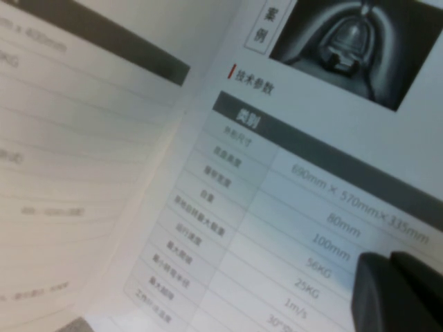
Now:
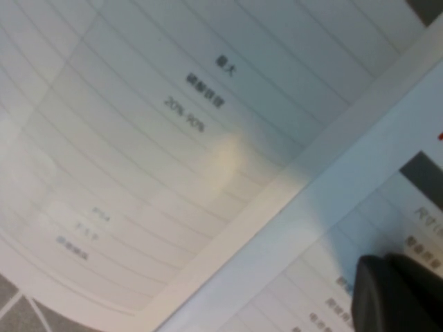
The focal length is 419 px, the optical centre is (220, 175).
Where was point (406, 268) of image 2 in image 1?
on the gripper
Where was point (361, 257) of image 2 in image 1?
on the gripper
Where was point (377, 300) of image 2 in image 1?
on the gripper
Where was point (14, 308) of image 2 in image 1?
out of view
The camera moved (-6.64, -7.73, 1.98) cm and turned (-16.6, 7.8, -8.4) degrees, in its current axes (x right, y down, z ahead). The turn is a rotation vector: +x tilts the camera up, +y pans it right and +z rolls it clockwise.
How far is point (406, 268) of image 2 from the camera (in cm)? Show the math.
Same point in image 1: it moves with the camera, so can't triangulate
Depth ≈ 10.5 cm
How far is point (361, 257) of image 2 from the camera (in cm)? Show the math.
Same point in image 1: it moves with the camera, so can't triangulate
Depth ≈ 11.6 cm
